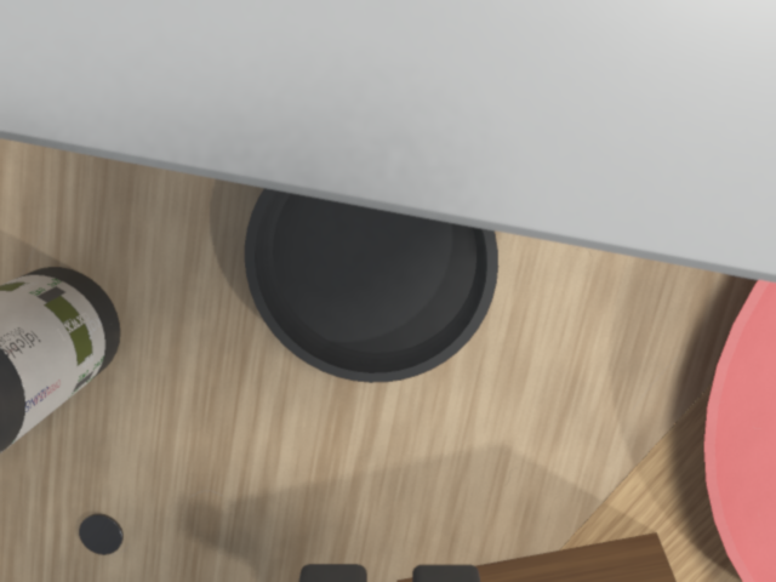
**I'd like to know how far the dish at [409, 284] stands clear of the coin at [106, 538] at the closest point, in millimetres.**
around 127 millimetres

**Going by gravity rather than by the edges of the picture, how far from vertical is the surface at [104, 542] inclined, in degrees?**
around 90 deg

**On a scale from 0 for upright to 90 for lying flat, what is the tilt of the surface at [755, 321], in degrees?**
around 45 deg

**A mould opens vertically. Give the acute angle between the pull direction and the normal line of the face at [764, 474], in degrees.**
around 35 deg

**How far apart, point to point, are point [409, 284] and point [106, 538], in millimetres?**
around 187 millimetres

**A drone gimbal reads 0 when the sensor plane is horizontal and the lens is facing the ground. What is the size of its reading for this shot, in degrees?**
around 17 deg

